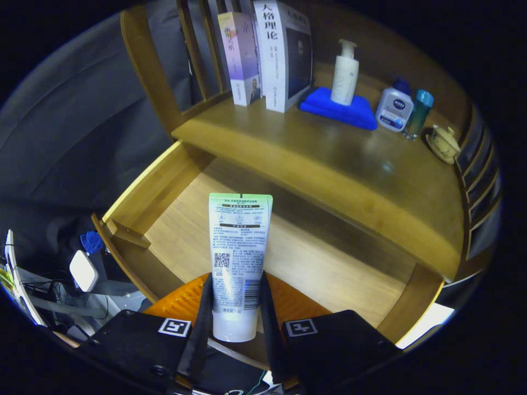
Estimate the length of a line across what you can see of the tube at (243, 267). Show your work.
True size ≈ 3.6 cm
Opposite edges: (211, 267), (263, 267)
Size in pixels = 263 - 211 = 52 px
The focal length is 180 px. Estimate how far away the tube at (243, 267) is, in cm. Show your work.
Depth = focal length * true size / size in pixels = 180 * 3.6 / 52 = 12.5 cm
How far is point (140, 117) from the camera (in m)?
0.612
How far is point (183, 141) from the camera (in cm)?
25.6
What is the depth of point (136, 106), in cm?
56.2
